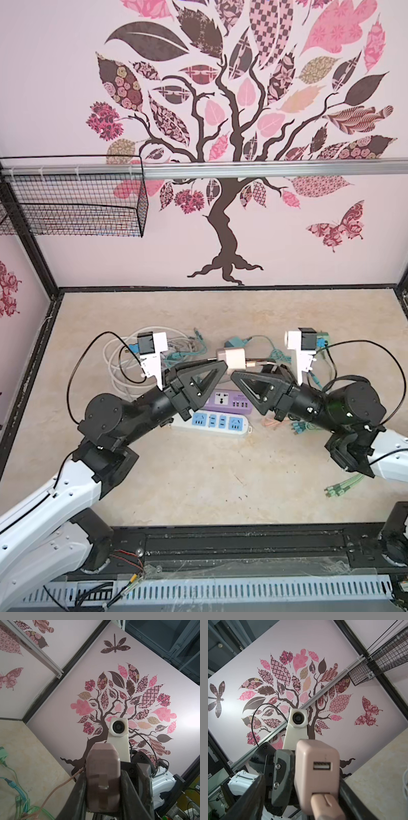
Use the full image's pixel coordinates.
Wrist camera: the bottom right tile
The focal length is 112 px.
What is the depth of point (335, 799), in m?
0.070
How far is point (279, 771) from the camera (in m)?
0.149
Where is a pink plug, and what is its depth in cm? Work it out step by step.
Pixel: (325, 807)
Opposite edges: (311, 806), (340, 806)
Span in the image = 340 - 311 = 29 px
Actual span ≈ 1.7 cm
Depth = focal length · actual span / span in the image = 112 · 1.7 / 29 = 6.6 cm
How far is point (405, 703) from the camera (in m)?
0.657
